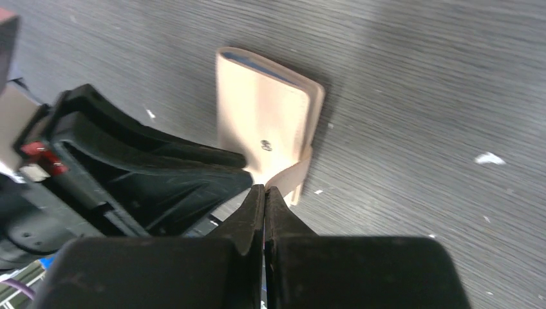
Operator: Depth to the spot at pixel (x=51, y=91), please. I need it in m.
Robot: about 0.408 m
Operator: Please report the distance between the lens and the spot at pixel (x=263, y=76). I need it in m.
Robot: about 0.165 m
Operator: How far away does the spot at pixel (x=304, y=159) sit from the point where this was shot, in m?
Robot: about 0.184 m
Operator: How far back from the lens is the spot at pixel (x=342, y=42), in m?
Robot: about 0.146 m
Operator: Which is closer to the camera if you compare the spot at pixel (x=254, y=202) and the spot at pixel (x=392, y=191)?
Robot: the spot at pixel (x=254, y=202)
